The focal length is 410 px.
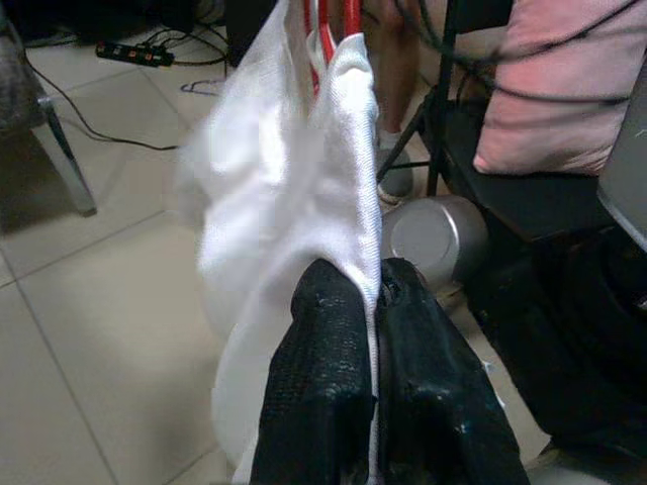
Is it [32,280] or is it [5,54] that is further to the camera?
[32,280]

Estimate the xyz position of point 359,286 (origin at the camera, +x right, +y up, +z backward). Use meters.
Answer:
(0.006, -0.009, -0.076)

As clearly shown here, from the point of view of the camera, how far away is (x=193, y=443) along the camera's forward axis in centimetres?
83.7

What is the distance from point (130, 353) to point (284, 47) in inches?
35.31

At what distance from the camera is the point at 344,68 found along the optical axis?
9.0 centimetres

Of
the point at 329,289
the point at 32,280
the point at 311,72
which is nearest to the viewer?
the point at 329,289

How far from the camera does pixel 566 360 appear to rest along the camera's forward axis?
272mm

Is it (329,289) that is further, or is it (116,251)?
(116,251)

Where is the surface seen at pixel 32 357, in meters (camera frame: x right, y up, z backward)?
(-0.631, -0.250, -0.871)

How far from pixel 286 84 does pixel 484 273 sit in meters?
0.25

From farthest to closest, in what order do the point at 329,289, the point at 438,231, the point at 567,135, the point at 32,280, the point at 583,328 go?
the point at 32,280
the point at 567,135
the point at 438,231
the point at 583,328
the point at 329,289

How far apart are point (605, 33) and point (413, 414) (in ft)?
2.52

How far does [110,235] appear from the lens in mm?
1038

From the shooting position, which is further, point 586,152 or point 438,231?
point 586,152

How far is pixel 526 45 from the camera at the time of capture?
0.66 metres

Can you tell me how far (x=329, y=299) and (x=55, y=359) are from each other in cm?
102.4

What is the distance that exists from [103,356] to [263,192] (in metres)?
0.89

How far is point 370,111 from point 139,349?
96.3 centimetres

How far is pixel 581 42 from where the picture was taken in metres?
0.63

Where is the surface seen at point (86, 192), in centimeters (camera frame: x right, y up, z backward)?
(-60.2, 11.8, -101.6)

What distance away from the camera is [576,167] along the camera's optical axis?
0.77m

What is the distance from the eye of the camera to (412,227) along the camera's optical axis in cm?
37.7

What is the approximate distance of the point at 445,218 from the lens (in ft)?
1.20
